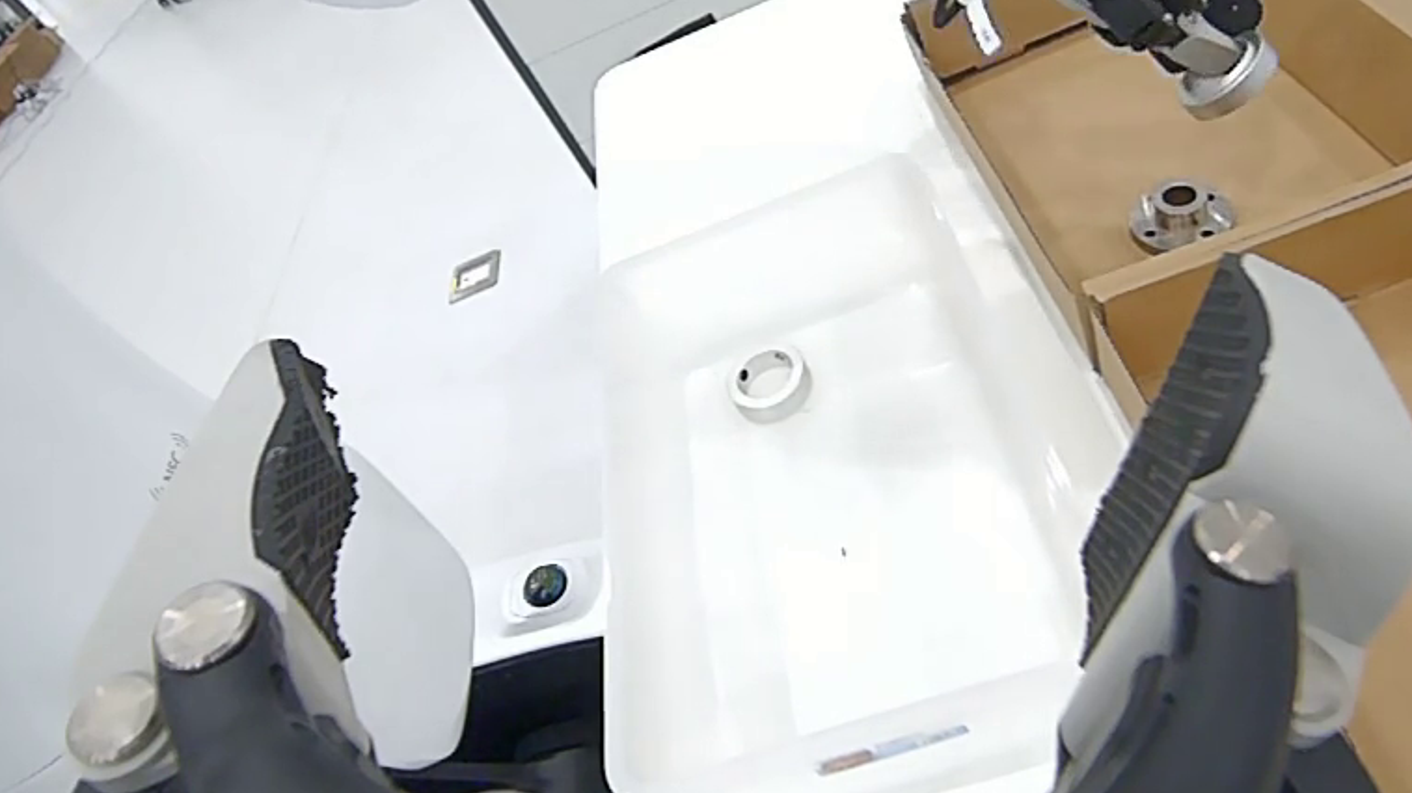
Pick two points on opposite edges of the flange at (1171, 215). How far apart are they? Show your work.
Real span ≈ 5.7 cm
Opposite edges: (1129, 230), (1226, 197)
Span in the image = √((1226 − 1129)² + (230 − 197)²) = 102 px
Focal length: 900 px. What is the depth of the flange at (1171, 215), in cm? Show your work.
Distance = focal length × real span / span in the image = 900 × 5.7 / 102 = 50.3 cm
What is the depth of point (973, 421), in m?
0.480
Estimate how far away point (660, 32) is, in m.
1.179
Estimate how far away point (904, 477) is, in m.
0.474
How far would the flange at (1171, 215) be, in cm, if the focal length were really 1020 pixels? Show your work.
Distance = focal length × real span / span in the image = 1020 × 5.7 / 102 = 57.0 cm
